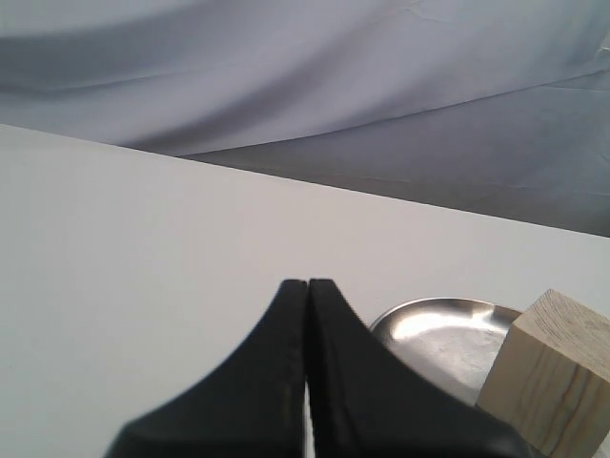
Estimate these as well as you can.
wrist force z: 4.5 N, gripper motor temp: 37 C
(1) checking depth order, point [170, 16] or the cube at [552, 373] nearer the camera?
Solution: The cube at [552, 373]
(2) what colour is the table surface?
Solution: white
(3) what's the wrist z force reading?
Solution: 4.5 N
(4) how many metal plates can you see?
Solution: one
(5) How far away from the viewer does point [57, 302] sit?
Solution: Roughly 39.0 cm
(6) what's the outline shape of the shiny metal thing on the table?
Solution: round
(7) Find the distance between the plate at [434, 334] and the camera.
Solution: Roughly 40.6 cm
